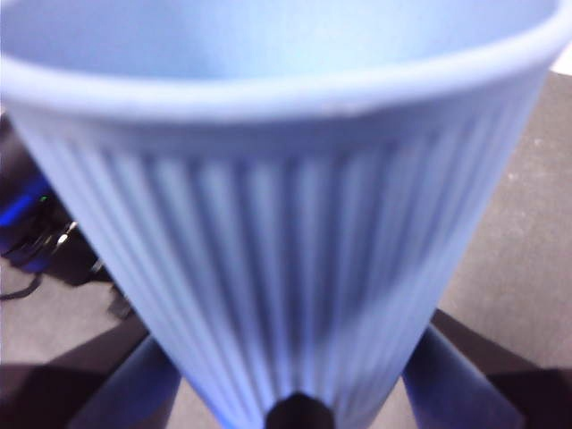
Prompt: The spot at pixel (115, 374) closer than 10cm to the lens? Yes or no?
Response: yes

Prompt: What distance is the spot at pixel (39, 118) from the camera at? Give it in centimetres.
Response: 4.5cm

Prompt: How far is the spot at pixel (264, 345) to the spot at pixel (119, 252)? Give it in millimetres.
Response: 27mm

